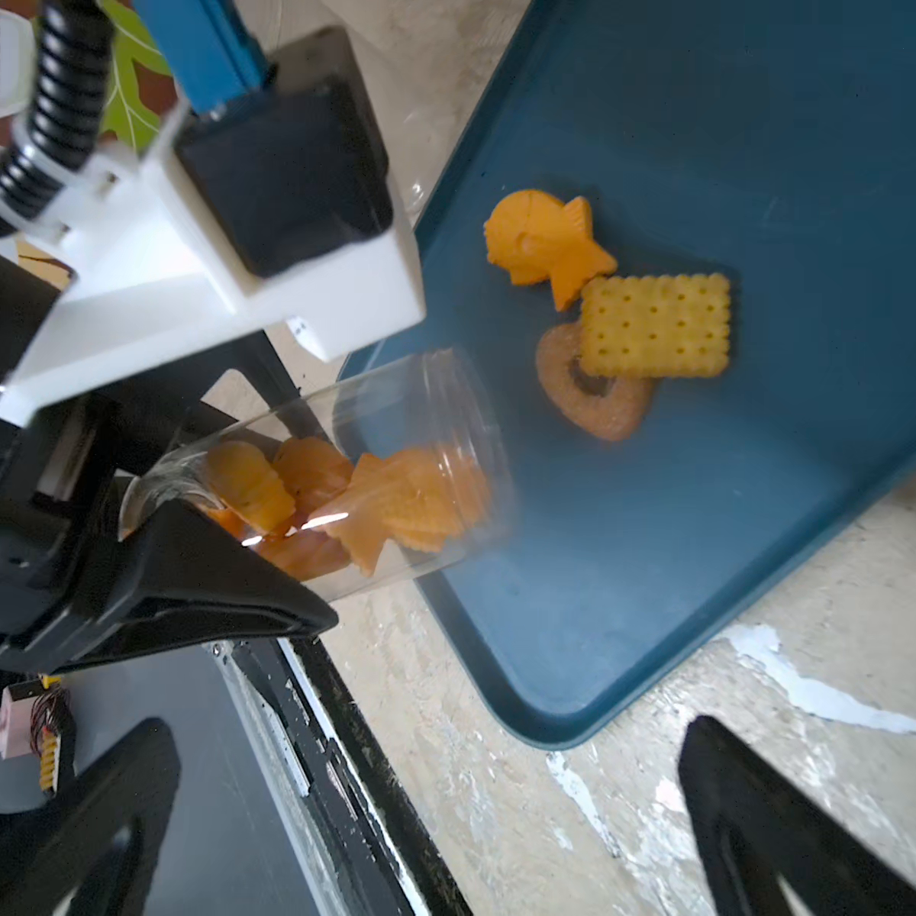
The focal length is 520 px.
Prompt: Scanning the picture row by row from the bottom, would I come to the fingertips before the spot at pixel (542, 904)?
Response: No.

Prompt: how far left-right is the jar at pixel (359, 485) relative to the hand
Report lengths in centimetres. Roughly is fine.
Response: Probably 2 centimetres left.

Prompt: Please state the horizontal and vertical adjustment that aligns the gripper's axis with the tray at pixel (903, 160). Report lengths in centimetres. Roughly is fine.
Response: It's 14 centimetres right and 9 centimetres up in the gripper's frame.

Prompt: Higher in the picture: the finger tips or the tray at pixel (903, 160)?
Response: In the picture, the tray at pixel (903, 160) appears higher than the finger tips.

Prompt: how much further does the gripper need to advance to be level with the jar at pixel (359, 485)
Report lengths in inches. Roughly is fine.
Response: Something like 3 inches.

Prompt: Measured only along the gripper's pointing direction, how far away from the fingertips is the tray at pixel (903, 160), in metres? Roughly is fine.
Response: The tray at pixel (903, 160) is 0.11 metres ahead.

